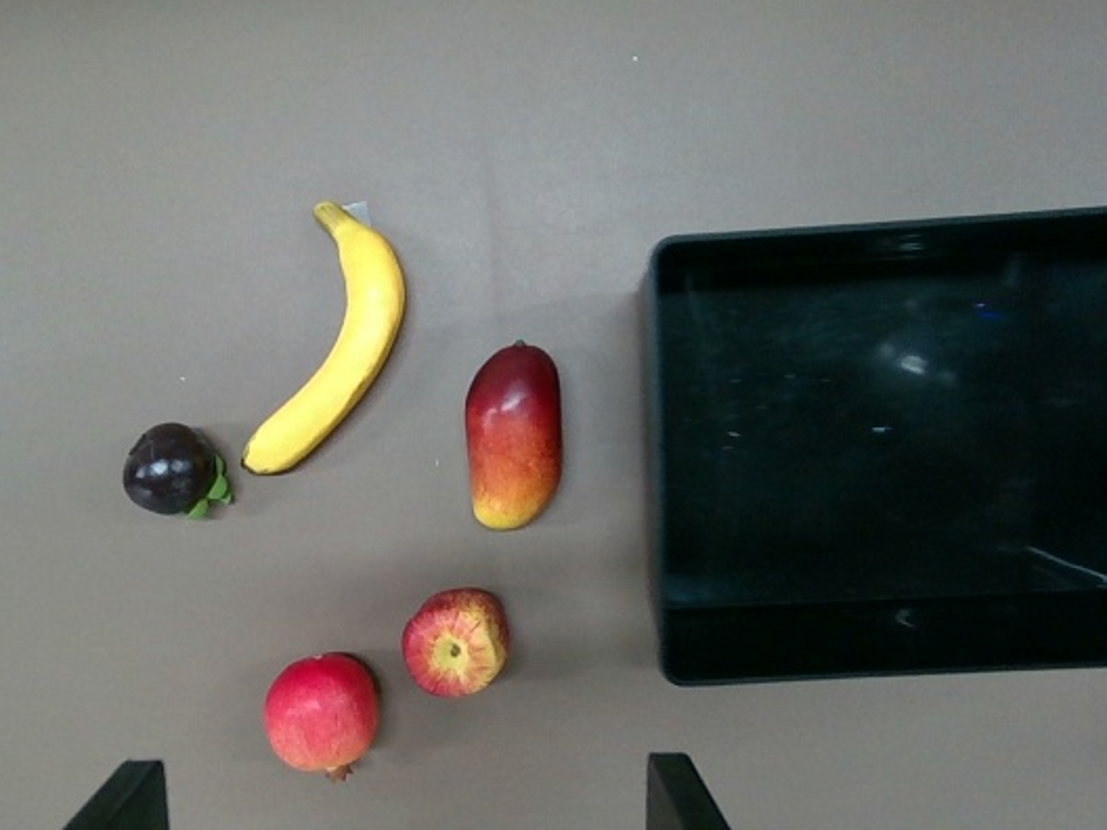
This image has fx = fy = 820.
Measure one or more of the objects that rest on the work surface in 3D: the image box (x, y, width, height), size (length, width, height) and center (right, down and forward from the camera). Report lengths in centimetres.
yellow banana: [241, 201, 164, 273], [18.5, 7.6, 3.6], [-14.7, -4.3, 54.3] cm
red pomegranate: [264, 652, 115, 130], [7.6, 7.2, 6.5], [-15.4, 19.9, 54.1] cm

